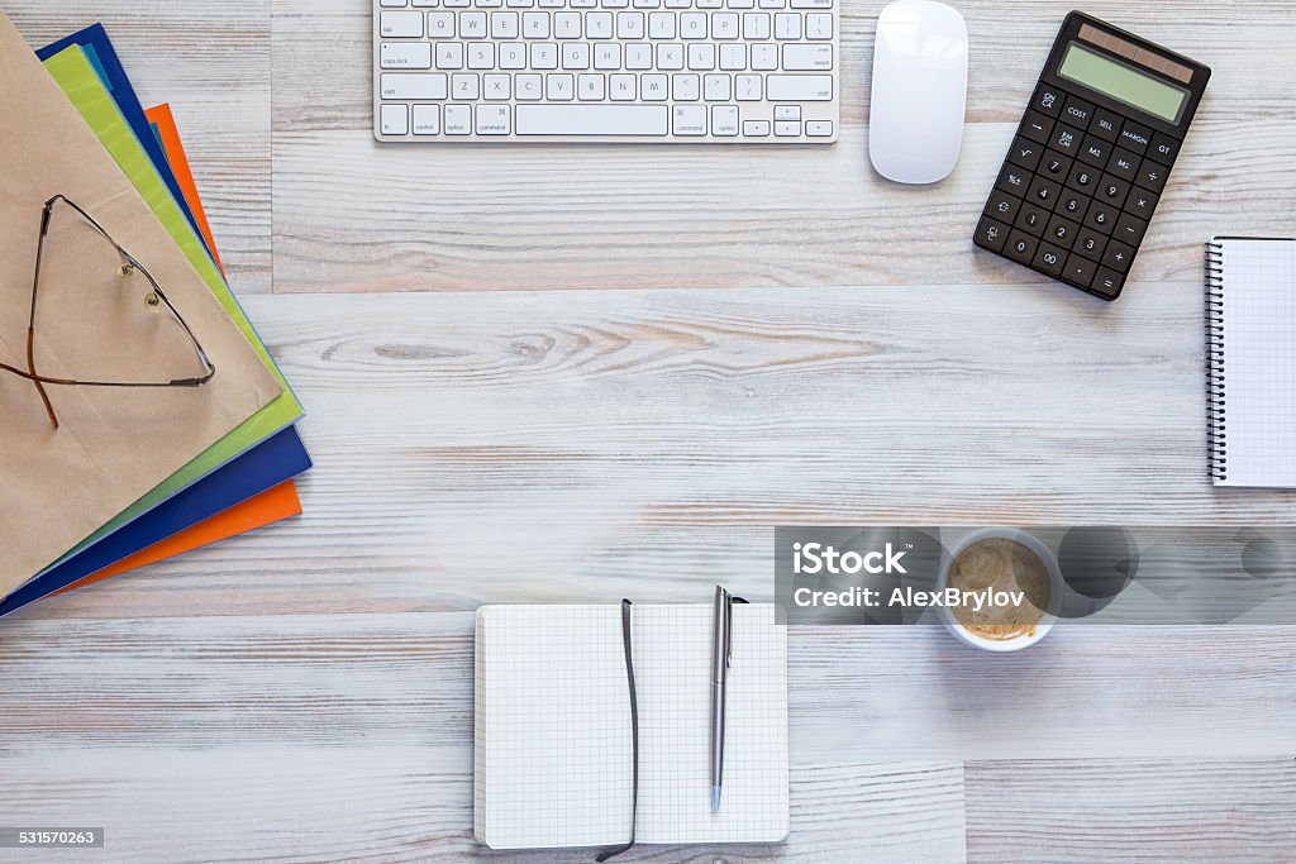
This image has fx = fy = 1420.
> What's the end-to-end length of the spacebar key seen at [592, 119]? Tell me briefly.
Maybe 9.4 centimetres.
> Ignore everything else; how wide is the grid paper notebook seen at [590, 728]? Tell me briefly.
Around 18.7 centimetres across.
> How wide is the black calculator seen at [1092, 154] where the fingers would close on it? Tell me briefly.
About 9.4 centimetres, judging by the image.
> How big is the silver pen seen at [719, 685] along its longest side? Tell me briefly.
I'd say 13.2 centimetres.
> Can you tell how far the orange folder seen at [238, 511] is from the camera? Tell me briefly.
85.5 centimetres.
> What size is the black calculator seen at [1092, 154] along its longest edge? Tell me briefly.
It measures roughly 15.3 centimetres.
